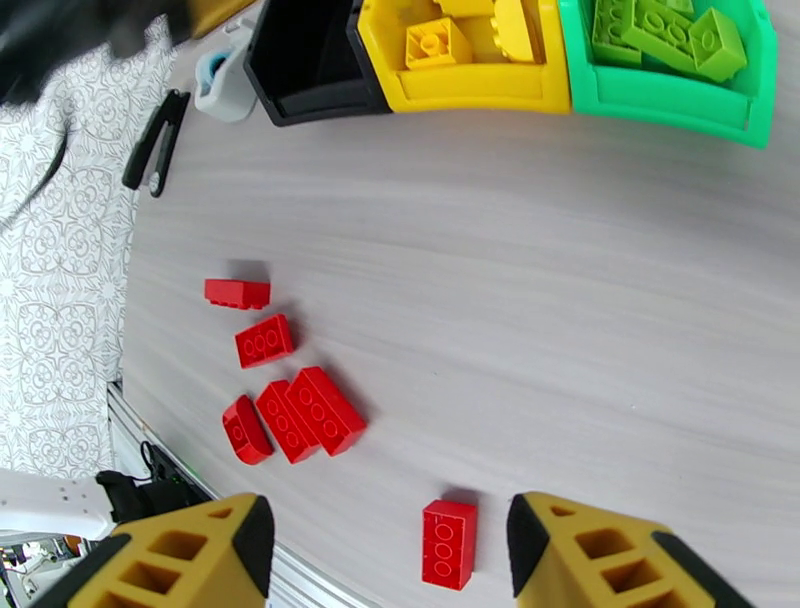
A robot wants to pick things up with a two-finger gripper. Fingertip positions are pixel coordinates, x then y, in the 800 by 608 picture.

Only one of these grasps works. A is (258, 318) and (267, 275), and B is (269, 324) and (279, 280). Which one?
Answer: A

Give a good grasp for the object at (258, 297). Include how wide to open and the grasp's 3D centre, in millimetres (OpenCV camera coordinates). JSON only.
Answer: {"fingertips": [[242, 318], [245, 270]], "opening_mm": 44, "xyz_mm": [-142, -12, 372]}

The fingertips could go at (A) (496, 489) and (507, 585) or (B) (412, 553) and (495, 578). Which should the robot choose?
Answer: B

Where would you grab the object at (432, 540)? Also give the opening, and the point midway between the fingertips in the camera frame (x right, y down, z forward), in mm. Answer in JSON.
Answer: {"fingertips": [[416, 531], [495, 553]], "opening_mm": 62, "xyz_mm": [40, 166, 261]}

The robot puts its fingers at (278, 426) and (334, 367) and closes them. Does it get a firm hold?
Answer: Yes

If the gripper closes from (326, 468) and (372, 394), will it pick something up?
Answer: Yes

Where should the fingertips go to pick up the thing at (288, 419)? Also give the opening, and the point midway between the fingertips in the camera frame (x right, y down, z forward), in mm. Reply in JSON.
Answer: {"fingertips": [[300, 364], [329, 462]], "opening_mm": 83, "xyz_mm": [-67, 86, 328]}

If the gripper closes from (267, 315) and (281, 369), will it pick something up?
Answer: Yes

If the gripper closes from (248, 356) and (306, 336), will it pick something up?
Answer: Yes

